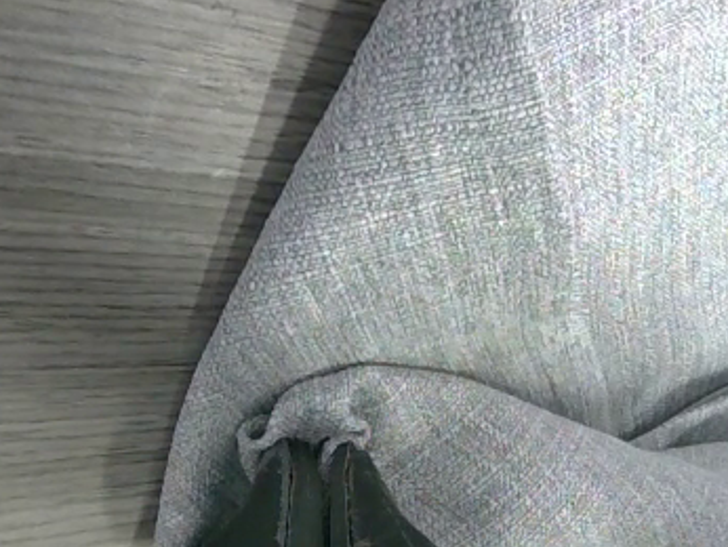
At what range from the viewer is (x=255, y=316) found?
0.425 feet

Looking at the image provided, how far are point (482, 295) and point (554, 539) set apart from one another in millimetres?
53

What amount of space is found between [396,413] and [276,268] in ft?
0.128

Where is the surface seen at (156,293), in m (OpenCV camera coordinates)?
(-0.031, 0.003, 0.124)

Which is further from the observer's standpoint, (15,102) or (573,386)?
(573,386)

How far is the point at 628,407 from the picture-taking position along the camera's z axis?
0.199 metres

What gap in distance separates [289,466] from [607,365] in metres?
0.091

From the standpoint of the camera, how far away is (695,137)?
169 millimetres

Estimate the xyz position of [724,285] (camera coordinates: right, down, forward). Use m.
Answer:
(0.084, 0.003, 0.196)

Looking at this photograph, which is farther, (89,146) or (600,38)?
(600,38)

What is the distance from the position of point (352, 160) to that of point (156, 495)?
0.068m

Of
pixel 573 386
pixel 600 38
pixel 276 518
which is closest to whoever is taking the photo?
pixel 276 518

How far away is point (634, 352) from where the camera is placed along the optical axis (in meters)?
0.189

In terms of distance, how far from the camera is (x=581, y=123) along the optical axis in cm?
15.2

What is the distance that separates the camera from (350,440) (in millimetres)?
141

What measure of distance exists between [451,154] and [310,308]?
0.108ft

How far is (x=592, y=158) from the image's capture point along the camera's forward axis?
15.7 centimetres

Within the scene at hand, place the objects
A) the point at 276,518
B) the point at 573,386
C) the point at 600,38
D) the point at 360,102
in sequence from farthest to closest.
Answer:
the point at 573,386 → the point at 600,38 → the point at 360,102 → the point at 276,518

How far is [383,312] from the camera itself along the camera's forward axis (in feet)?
0.465

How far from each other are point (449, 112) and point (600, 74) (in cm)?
3.6

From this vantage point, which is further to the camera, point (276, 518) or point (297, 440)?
point (297, 440)

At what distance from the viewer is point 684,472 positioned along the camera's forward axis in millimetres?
192

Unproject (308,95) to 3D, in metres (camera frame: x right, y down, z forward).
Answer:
(-0.008, -0.025, 0.122)
